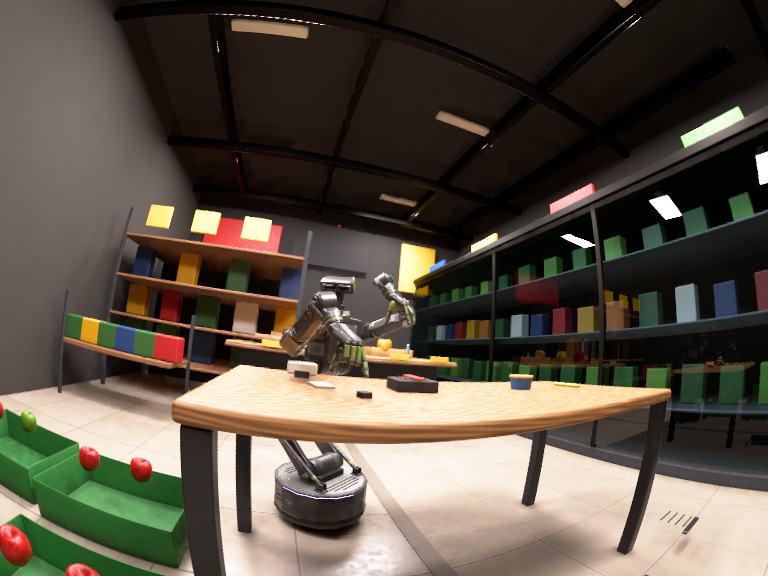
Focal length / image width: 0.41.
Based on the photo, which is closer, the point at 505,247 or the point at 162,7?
the point at 162,7

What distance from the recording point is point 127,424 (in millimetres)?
1943

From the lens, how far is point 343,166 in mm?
4924

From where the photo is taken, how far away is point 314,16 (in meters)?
2.148

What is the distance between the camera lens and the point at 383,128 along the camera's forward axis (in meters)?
4.571

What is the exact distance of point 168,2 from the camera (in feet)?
5.573

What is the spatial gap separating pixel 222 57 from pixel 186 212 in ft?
13.286

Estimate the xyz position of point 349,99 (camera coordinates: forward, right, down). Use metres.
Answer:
(3.947, -0.493, -2.695)

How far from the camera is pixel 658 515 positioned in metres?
1.017

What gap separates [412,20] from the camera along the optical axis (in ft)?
8.373

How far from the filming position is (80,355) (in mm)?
2524

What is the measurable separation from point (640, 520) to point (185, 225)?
790.5 cm

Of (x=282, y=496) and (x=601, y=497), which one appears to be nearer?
(x=282, y=496)

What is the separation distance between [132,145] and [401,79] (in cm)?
378.1

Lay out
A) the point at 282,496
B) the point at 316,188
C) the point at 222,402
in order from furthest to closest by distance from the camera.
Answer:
the point at 316,188 → the point at 282,496 → the point at 222,402

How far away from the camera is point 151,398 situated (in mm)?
2957

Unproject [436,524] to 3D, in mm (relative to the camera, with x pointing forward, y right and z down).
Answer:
(1408, 294, 1325)

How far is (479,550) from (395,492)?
824 millimetres

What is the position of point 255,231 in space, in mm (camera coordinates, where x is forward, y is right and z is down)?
(3712, -1619, -712)

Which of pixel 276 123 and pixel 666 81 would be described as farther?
pixel 276 123

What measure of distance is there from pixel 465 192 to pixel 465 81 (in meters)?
2.370

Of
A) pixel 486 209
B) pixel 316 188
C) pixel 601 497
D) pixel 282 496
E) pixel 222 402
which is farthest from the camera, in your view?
pixel 316 188

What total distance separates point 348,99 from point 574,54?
120.06 inches
